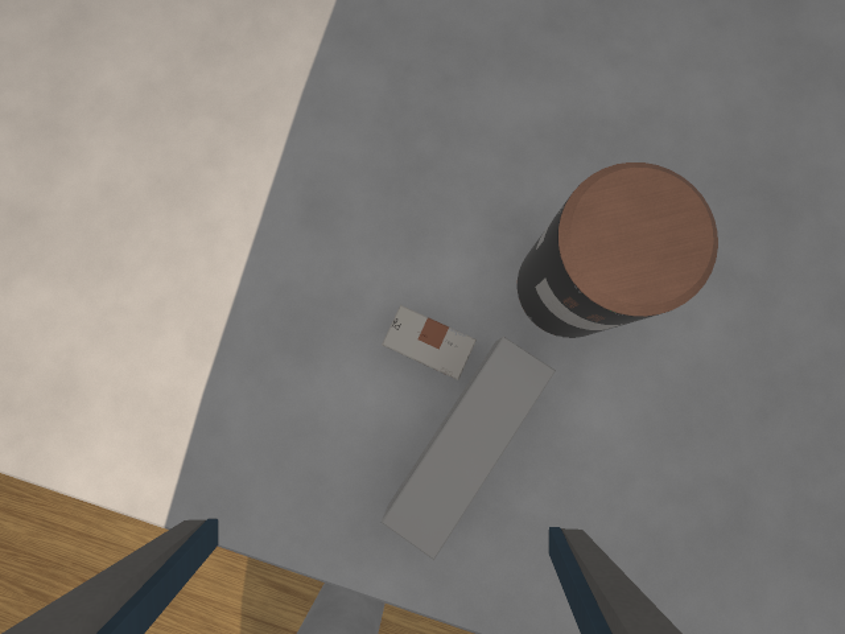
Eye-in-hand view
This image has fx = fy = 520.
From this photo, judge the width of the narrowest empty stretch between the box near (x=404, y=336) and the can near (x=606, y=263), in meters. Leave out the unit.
0.035
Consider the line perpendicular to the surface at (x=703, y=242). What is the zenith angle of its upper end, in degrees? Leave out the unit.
0
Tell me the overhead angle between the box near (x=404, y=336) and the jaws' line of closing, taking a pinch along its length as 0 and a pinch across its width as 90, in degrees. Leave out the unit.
24
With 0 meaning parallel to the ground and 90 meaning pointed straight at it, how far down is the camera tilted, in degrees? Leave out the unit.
83
